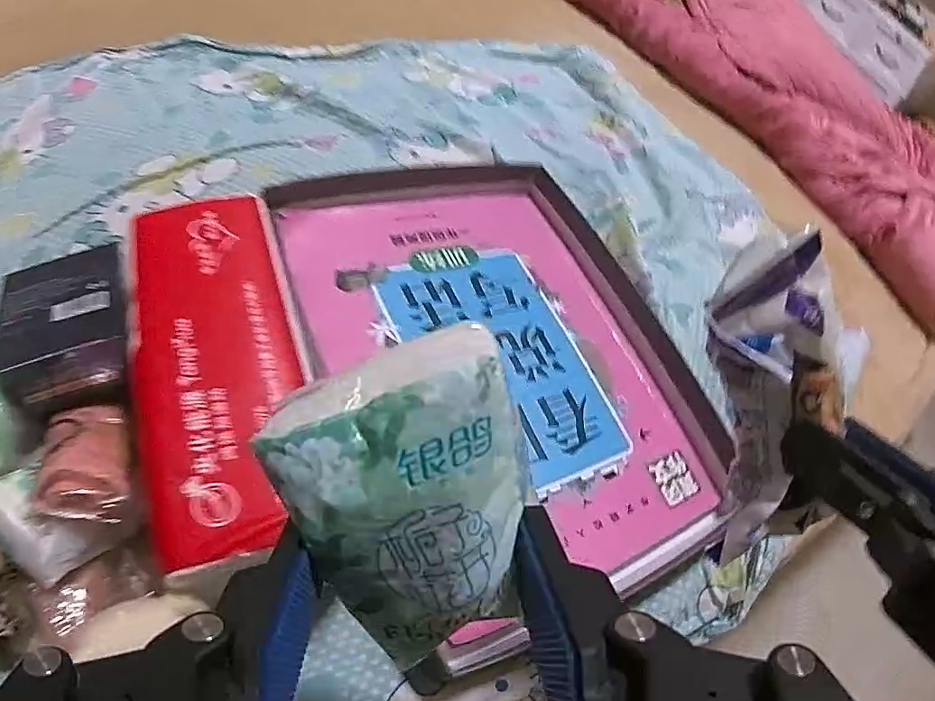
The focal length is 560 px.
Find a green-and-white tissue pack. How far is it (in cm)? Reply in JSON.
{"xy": [393, 464], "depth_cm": 9.8}
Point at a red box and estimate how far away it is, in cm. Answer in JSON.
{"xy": [213, 333], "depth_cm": 21.5}
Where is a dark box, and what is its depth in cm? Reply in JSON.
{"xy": [58, 354], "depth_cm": 21.9}
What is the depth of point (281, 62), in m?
0.486
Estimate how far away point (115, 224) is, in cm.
34.6
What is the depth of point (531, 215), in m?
0.423
